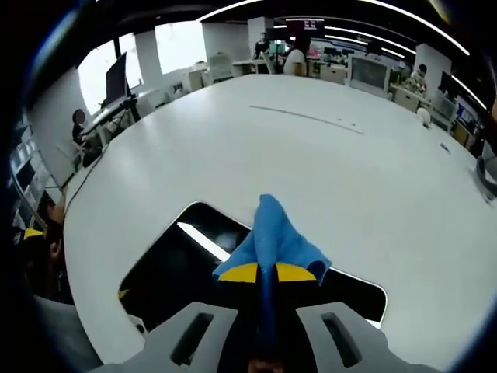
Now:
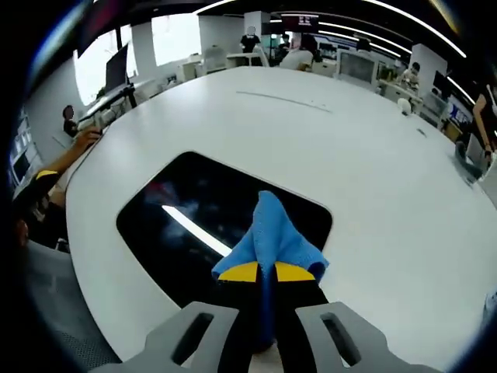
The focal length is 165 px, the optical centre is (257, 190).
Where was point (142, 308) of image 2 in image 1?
out of view
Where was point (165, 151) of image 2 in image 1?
[168, 196]
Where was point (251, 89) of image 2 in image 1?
[267, 104]
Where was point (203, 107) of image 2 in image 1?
[211, 128]
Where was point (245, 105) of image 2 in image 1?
[263, 126]
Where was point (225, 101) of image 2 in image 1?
[238, 120]
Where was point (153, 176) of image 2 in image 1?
[155, 235]
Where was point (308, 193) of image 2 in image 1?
[357, 268]
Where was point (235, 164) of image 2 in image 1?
hidden
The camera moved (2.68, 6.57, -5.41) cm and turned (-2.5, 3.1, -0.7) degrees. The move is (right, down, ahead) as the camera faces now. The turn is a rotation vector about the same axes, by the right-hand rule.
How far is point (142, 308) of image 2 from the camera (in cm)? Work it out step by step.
In image 1: out of view, so can't triangulate
Depth by eye ≈ 9.6 cm
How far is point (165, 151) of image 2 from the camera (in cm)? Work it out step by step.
In image 1: (168, 196)
Lens distortion: too large to triangulate
Depth by eye ≈ 24.8 cm
